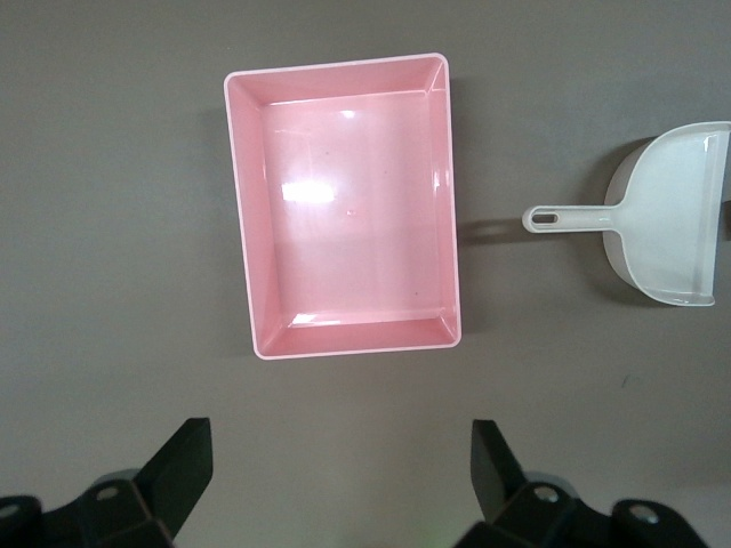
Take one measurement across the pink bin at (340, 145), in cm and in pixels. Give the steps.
Real span: about 32.2 cm
Opposite edges: (334, 64), (361, 351)
Span in the image = sqrt((361 - 334)^2 + (351 - 64)^2) = 288 px
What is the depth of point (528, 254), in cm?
59.5
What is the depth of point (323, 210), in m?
0.592
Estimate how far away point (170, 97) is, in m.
0.577
